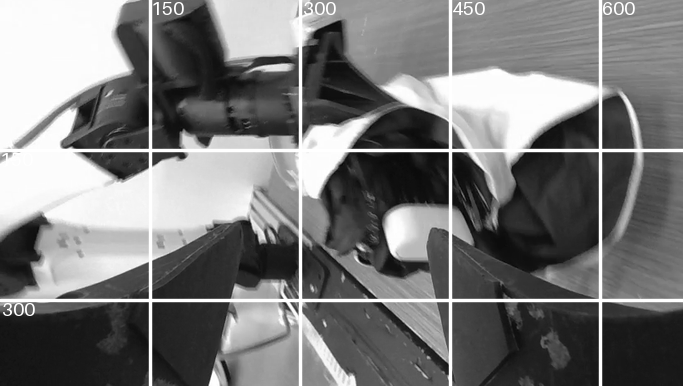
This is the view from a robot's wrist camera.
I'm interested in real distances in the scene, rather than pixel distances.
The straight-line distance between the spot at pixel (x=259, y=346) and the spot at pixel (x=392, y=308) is 41.6 centimetres.
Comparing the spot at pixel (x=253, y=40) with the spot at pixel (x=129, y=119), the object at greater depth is the spot at pixel (x=253, y=40).
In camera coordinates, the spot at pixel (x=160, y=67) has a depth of 26.6 centimetres.
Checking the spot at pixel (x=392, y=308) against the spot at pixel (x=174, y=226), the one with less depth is the spot at pixel (x=392, y=308).
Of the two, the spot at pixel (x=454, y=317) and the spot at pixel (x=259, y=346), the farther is the spot at pixel (x=259, y=346).
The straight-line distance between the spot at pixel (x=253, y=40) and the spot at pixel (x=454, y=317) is 75.2 centimetres.
